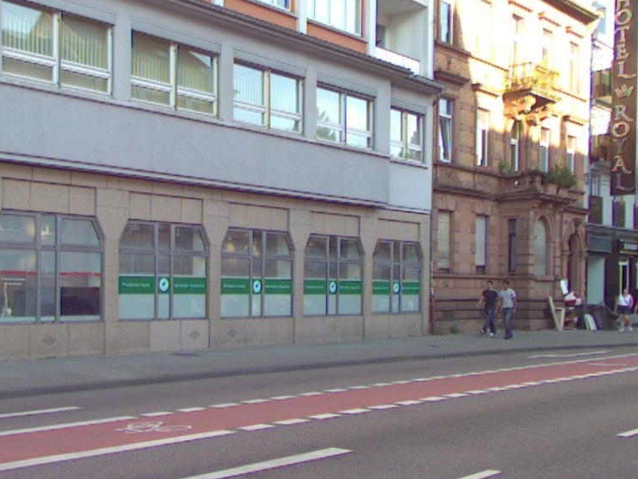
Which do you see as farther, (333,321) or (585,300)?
(585,300)

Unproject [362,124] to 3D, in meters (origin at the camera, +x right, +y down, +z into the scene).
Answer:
(1.17, -3.24, 26.18)

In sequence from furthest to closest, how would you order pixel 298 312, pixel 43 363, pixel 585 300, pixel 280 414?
1. pixel 585 300
2. pixel 298 312
3. pixel 43 363
4. pixel 280 414

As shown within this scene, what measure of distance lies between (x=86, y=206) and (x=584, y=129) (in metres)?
27.4

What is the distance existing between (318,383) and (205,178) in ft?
24.1

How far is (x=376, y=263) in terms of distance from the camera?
28.3 meters

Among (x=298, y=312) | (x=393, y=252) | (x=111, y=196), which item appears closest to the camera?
(x=111, y=196)

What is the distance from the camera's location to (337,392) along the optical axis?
13.6m

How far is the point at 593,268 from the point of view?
42.3 metres

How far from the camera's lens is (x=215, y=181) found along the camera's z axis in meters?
21.2

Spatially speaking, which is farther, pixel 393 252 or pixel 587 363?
pixel 393 252

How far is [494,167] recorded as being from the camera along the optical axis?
109ft

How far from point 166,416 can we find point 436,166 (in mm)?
20963

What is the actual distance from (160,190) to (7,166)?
4.34m

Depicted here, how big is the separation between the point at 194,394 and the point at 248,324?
9103 millimetres

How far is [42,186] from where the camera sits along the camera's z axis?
1719 cm

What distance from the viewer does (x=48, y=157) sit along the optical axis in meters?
16.9

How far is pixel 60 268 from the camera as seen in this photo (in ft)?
57.6

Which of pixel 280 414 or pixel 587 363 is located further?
pixel 587 363

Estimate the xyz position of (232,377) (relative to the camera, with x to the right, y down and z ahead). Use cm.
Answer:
(-160, 248, 1579)

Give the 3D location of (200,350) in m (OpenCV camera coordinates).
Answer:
(-2.71, 2.46, 19.32)

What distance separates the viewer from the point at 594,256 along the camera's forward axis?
42331 mm

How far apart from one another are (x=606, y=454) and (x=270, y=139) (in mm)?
15067
